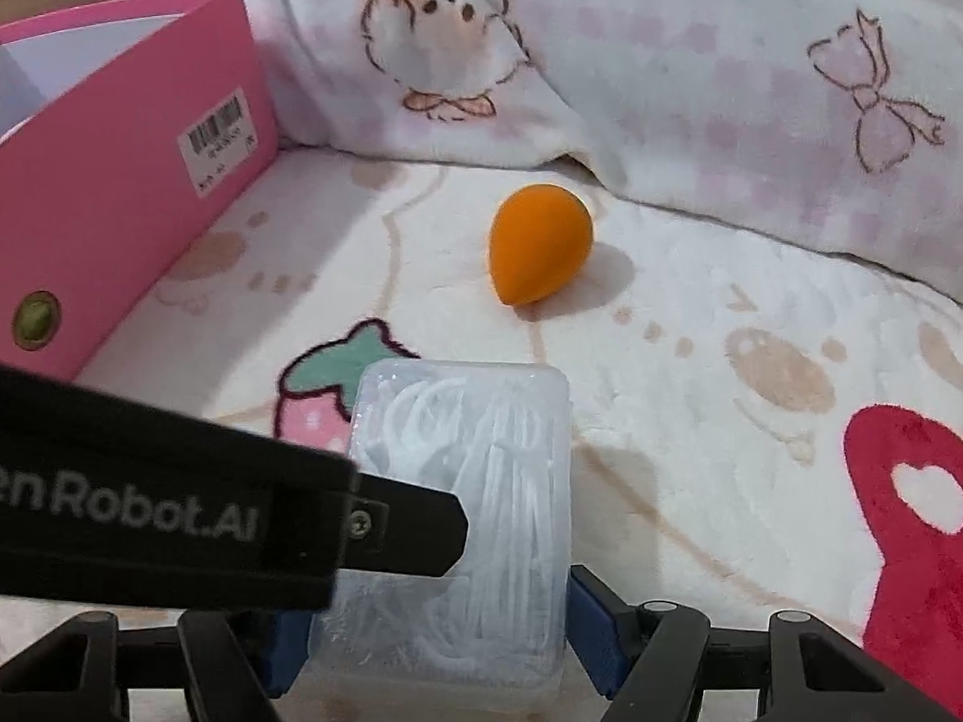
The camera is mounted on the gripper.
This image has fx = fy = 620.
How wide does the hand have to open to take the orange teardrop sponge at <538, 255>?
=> 0.035m
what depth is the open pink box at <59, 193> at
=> 0.168m
